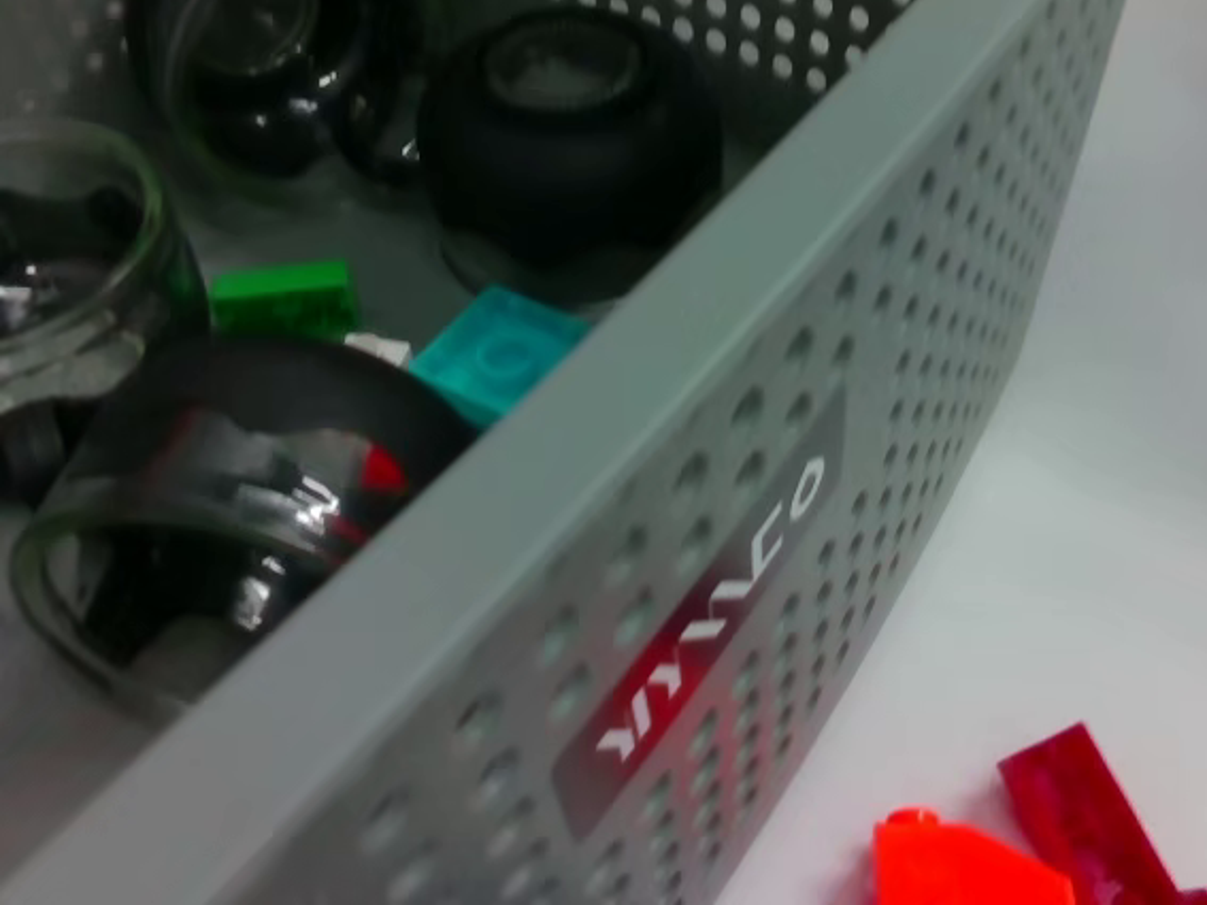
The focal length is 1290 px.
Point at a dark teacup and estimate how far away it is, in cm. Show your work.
Position in the image: (565, 137)
Endpoints: (558, 11), (587, 310)
Span in pixels = √((587 − 558)² + (310 − 11)²) = 300 px
Real span ≈ 7.4 cm
Depth = focal length × real span / span in pixels = 1290 × 7.4 / 300 = 31.8 cm
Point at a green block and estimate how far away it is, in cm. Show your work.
Position in the image: (284, 294)
Endpoints: (212, 309), (356, 300)
Span in pixels = √((356 − 212)² + (309 − 300)²) = 144 px
Real span ≈ 3.3 cm
Depth = focal length × real span / span in pixels = 1290 × 3.3 / 144 = 29.6 cm
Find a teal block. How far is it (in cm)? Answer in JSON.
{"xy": [494, 358], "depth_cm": 29.4}
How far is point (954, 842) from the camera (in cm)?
21.8
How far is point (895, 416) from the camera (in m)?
0.181
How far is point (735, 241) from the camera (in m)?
0.105
